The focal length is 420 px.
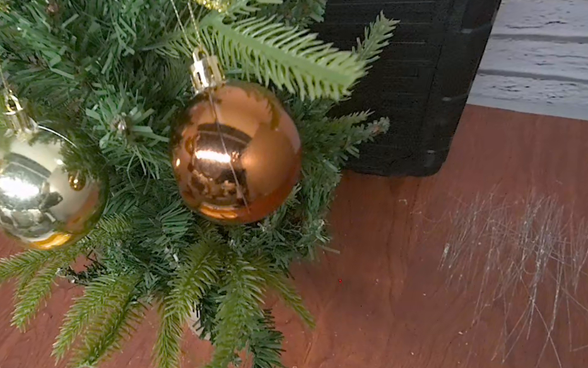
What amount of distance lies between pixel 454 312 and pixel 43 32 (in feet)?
1.373

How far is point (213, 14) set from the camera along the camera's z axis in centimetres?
18.3

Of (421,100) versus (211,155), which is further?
(421,100)

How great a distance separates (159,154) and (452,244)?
15.26 inches

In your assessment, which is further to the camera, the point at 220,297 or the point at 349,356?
the point at 349,356

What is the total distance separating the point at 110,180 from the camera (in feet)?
0.608

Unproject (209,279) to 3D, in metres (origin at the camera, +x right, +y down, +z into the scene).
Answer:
(-0.045, 0.046, 0.216)

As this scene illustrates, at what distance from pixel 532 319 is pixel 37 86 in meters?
0.446

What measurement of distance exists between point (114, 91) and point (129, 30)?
0.080 feet

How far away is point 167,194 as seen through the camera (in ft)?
0.721

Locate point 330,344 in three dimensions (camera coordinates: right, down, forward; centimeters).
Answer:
(3.1, 14.7, 42.9)

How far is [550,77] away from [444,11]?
0.289 metres

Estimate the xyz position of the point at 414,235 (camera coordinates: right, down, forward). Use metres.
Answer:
(0.118, 0.053, 0.495)

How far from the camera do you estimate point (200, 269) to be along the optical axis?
215mm

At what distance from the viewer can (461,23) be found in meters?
0.380

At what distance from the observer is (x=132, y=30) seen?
16.6 cm

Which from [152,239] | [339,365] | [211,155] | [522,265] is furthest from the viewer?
[522,265]

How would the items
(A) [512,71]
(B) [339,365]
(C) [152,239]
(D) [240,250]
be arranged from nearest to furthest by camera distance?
(C) [152,239] < (D) [240,250] < (B) [339,365] < (A) [512,71]

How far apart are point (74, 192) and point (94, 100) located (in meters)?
0.040

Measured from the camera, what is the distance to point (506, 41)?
587 mm

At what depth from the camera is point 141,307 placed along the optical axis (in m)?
0.207

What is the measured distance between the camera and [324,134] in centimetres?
24.5

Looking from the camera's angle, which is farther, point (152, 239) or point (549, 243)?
point (549, 243)
